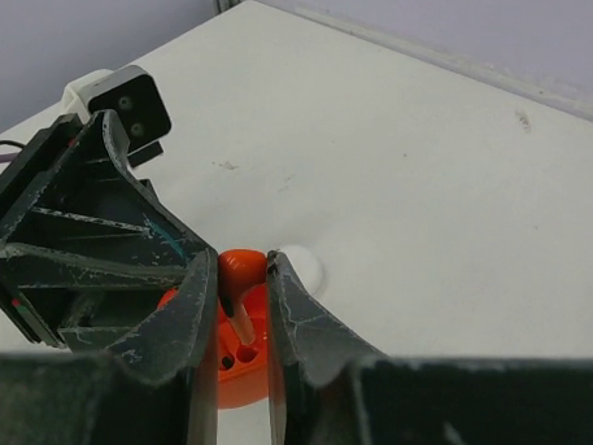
Question: What's the camera's distance to point column 323, row 178? (Unit: centimetres) Digits only.
Answer: 48.2

Question: Find the real distance, not the image one, between point column 378, row 74 and point column 544, row 186. (Unit: centimetres) Digits only.
Answer: 22.6

Question: Which is further off, point column 578, row 315 or point column 282, row 0?
Answer: point column 282, row 0

Question: Guess how far point column 557, row 179 is from the lens. (Unit: centimetres) Digits only.
Answer: 45.7

Question: Please report the distance between the lens and point column 544, row 186. (Unit: centimetres) Digits only.
Answer: 45.4

Question: Find the real distance, not the image one, between point column 578, row 315 and point column 539, row 258. (Unit: centimetres) Digits only.
Answer: 5.1

Question: Range to point column 378, row 74? (Unit: centimetres) Digits only.
Answer: 58.6

Question: At what distance from the camera does point column 539, row 258 appear? (Unit: centimetres) Digits only.
Answer: 40.4

